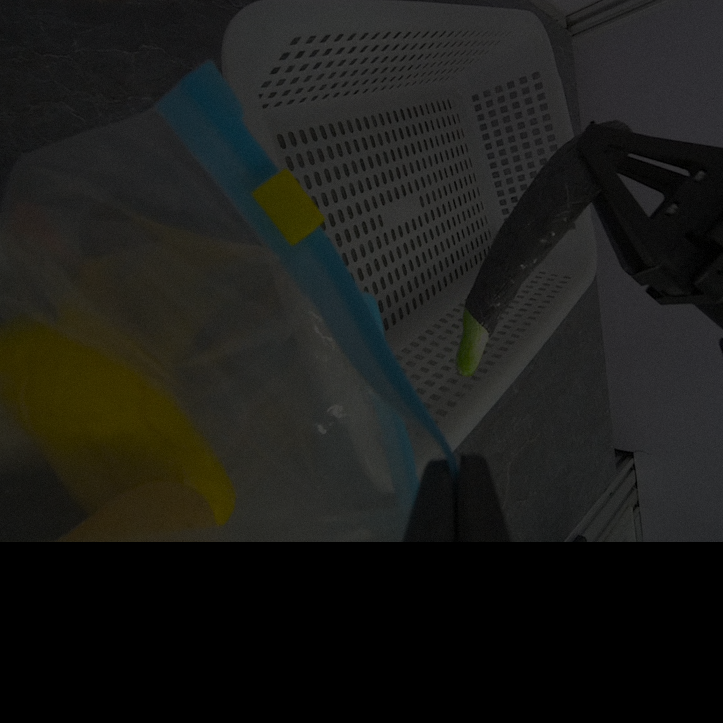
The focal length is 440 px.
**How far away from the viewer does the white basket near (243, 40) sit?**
Estimated at 21.8 cm.

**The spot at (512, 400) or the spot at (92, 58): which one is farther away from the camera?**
Farther: the spot at (512, 400)

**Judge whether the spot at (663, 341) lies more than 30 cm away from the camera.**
yep

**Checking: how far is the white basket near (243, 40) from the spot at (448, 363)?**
Approximately 25.1 cm.

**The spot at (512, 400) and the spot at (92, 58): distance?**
I'd say 48.0 cm.

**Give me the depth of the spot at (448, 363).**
The camera is 35.4 cm from the spot at (448, 363).

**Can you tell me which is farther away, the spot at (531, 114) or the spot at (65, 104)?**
The spot at (531, 114), I'd say.

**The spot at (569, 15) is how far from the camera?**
Somewhere near 70.9 cm.

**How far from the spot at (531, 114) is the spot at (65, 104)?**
Just about 37.7 cm.

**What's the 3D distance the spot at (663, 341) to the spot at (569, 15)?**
They're about 55.4 cm apart.

